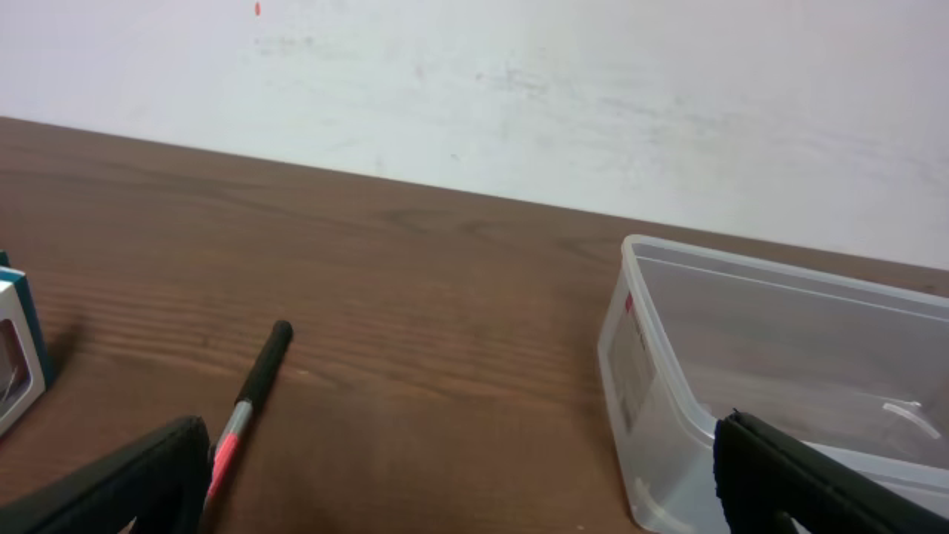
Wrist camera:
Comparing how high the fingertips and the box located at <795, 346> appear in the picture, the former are lower.
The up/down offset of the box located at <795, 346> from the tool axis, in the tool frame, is 6.2 inches down.
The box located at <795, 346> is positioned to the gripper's right.
